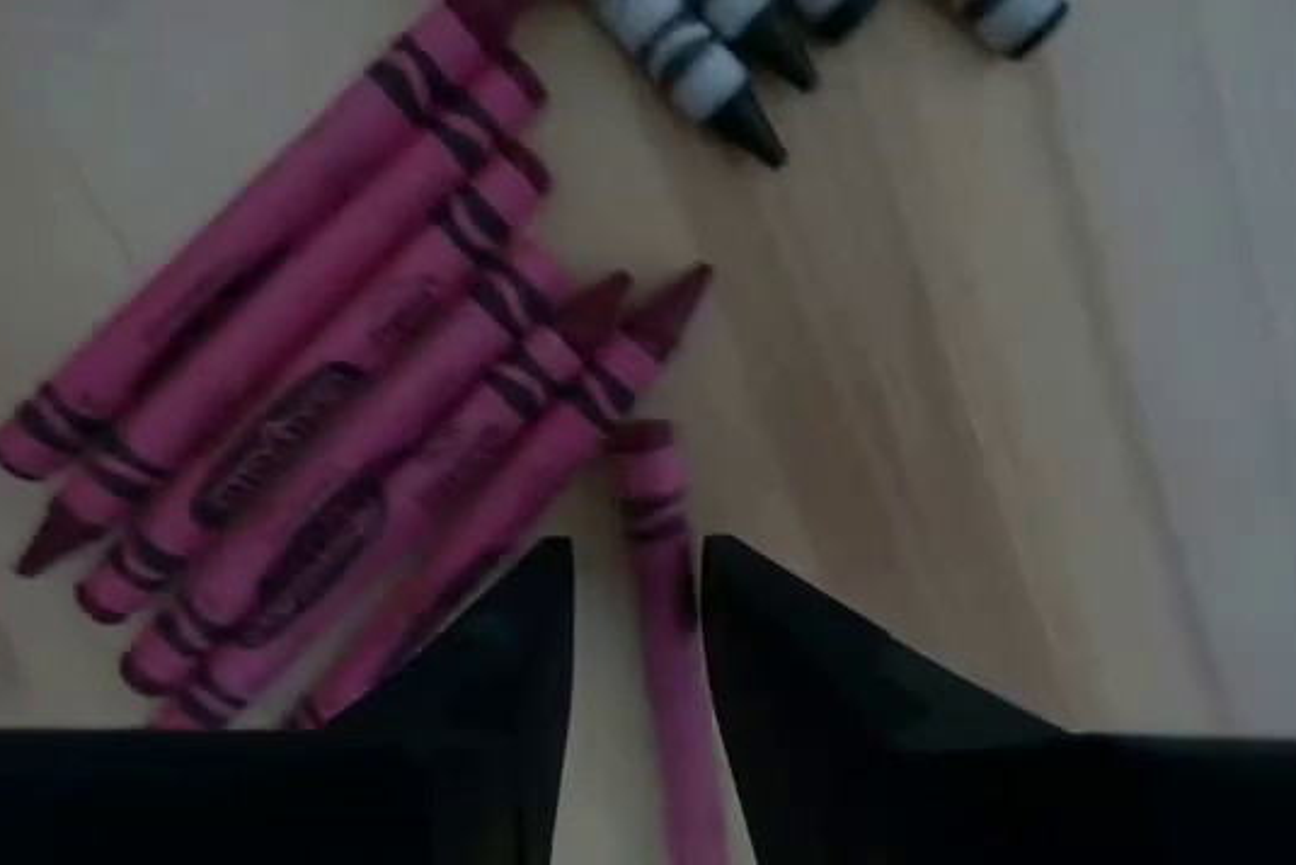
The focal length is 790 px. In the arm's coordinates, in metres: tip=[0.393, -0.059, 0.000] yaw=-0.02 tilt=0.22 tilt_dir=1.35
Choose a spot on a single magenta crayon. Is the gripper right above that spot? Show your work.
Single magenta crayon: at (660, 597)
Going straight down, the gripper lands at: (643, 564)
Gap right in the image ≈ 0.003 m
Gap up in the image ≈ -0.005 m
Image right, in the arm's axes = (cos(yaw), sin(yaw)) = (cos(-0.02), sin(-0.02)) = (1.000, -0.020)
Image up, in the arm's axes = (-sin(yaw), cos(yaw)) = (0.020, 1.000)
Move = gap right × image right + gap up × image up = 0.003 × (1.000, -0.020) + (-0.005) × (0.020, 1.000) = (0.003, -0.005) m
Target = tip + move = (0.393, -0.059) + (0.003, -0.005) = (0.396, -0.064) m
Distance to move = √(0.003² + (-0.005)²) = 0.006 m
Lined up (within 0.02 m)? 0.006 < 0.02, so yes
